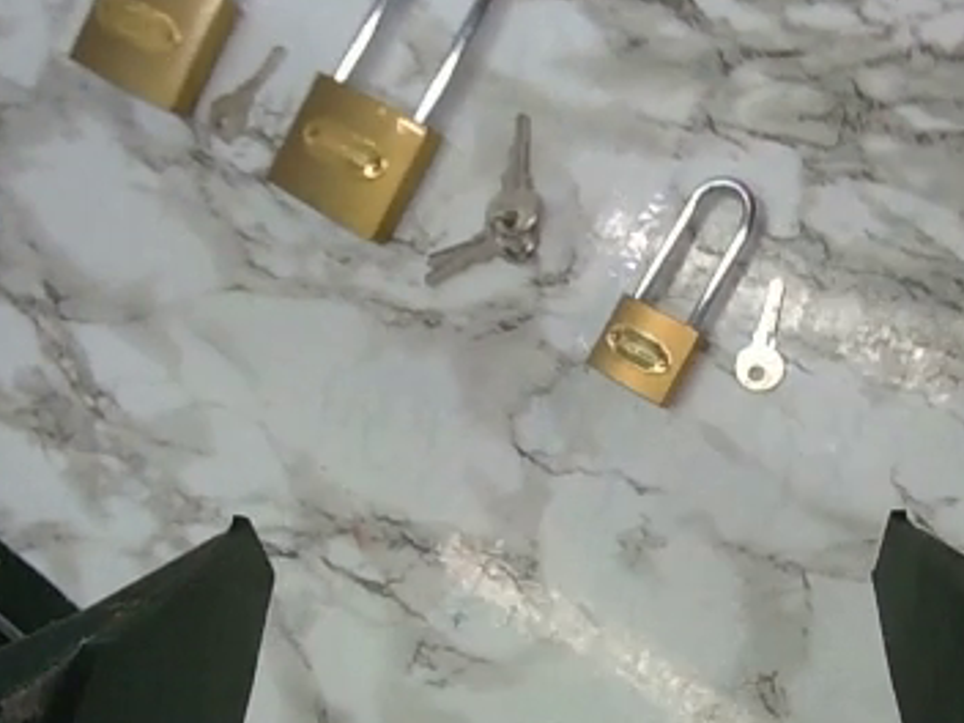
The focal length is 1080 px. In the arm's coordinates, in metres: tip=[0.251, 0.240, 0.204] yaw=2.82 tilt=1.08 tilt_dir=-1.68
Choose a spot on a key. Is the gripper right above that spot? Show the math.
Key: at (759, 365)
Spot straight below the gripper: (824, 576)
Offset right in the image ≈ -0.016 m
Offset up in the image ≈ 0.065 m
Image right, in the arm's axes = (cos(yaw), sin(yaw)) = (cos(2.82), sin(2.82)) = (-0.949, 0.316)
Image up, in the arm's axes = (-sin(yaw), cos(yaw)) = (-0.316, -0.949)
Move = offset right × image right + offset up × image up = -0.016 × (-0.949, 0.316) + 0.065 × (-0.316, -0.949) = (-0.005, -0.067) m
Target = tip + move = (0.251, 0.240) + (-0.005, -0.067) = (0.246, 0.173) m
Length of the move = √((-0.005)² + (-0.067)²) = 0.067 m
Lined up (within 0.02 m)? 0.067 ≥ 0.02, so no
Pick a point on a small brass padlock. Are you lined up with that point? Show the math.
Small brass padlock: at (644, 346)
Spot straight below the gripper: (824, 576)
Offset right in the image ≈ -0.051 m
Offset up in the image ≈ 0.073 m
Image right, in the arm's axes = (cos(yaw), sin(yaw)) = (cos(2.82), sin(2.82)) = (-0.949, 0.316)
Image up, in the arm's axes = (-sin(yaw), cos(yaw)) = (-0.316, -0.949)
Move = offset right × image right + offset up × image up = -0.051 × (-0.949, 0.316) + 0.073 × (-0.316, -0.949) = (0.025, -0.085) m
Target = tip + move = (0.251, 0.240) + (0.025, -0.085) = (0.276, 0.155) m
Length of the move = √(0.025² + (-0.085)²) = 0.089 m
Lined up (within 0.02 m)? 0.089 ≥ 0.02, so no
